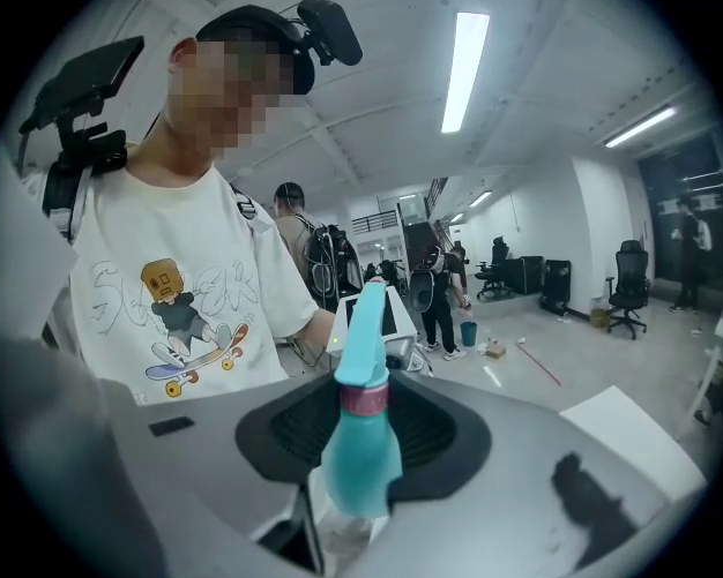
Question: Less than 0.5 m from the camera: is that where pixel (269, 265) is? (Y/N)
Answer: Y

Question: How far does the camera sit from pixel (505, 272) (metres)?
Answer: I'd say 3.23 m.

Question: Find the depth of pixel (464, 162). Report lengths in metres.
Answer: The camera is 2.46 m from pixel (464, 162).

